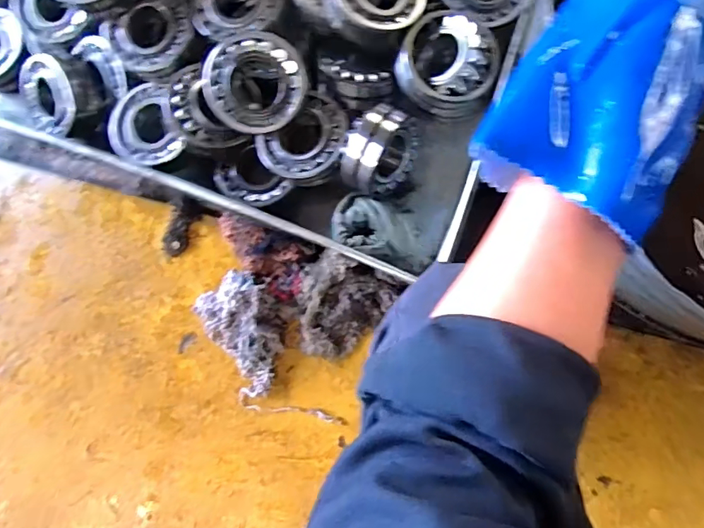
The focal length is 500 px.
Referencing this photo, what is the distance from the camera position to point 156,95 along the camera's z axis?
650 mm

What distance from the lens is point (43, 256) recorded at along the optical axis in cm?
89.2

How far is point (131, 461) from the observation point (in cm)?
87.6

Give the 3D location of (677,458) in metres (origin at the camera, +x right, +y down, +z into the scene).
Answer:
(0.462, 0.270, 0.732)

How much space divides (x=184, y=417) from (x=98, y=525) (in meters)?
0.241

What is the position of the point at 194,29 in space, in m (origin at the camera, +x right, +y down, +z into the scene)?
(-0.188, -0.282, 0.580)

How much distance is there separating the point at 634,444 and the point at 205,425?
643 mm

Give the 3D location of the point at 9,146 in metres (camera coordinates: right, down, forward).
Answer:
(-0.576, -0.203, 0.854)

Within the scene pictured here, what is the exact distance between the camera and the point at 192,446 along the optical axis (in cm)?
84.8

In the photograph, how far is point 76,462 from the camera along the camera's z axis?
888mm

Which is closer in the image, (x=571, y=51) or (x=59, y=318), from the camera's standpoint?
(x=571, y=51)

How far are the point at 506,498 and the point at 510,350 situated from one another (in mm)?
63

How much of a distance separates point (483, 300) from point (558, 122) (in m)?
0.099

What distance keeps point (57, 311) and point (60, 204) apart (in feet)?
0.588

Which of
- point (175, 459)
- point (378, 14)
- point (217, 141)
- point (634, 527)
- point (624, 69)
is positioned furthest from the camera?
point (175, 459)

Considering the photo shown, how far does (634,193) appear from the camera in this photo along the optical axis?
9.32 inches

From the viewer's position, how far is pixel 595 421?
75.2 cm

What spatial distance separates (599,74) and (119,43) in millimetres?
552

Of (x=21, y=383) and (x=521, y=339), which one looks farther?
(x=21, y=383)

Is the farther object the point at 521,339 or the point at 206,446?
the point at 206,446

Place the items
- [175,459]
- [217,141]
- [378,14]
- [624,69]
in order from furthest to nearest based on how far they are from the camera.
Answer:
[175,459]
[217,141]
[378,14]
[624,69]

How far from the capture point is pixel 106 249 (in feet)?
2.792

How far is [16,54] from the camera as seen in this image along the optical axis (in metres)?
0.690
